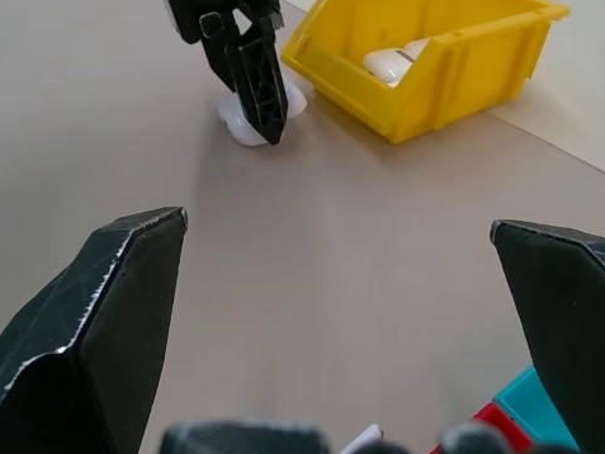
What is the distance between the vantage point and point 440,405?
0.20 metres

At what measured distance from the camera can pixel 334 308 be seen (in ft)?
0.78

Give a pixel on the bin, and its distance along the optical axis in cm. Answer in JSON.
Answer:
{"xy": [438, 71], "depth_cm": 31.3}

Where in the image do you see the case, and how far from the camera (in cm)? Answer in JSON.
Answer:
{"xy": [240, 123], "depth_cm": 32.6}

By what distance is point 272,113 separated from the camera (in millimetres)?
309

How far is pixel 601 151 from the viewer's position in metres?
0.35

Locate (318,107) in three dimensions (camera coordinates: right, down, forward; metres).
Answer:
(0.012, -0.090, 0.372)

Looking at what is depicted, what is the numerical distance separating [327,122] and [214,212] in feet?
0.40

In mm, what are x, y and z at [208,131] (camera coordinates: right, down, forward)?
(-64, -66, 341)

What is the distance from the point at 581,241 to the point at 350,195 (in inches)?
8.92

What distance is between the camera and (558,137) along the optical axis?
1.185ft

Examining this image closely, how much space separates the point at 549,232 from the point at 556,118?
347 mm

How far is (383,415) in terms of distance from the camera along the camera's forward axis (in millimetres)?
200

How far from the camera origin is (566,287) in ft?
0.26

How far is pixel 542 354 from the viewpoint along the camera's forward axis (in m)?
0.09

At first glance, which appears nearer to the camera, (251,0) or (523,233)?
(523,233)

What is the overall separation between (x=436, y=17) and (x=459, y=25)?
0.082ft

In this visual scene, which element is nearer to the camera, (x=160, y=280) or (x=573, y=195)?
(x=160, y=280)

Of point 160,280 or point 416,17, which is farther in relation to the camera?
point 416,17
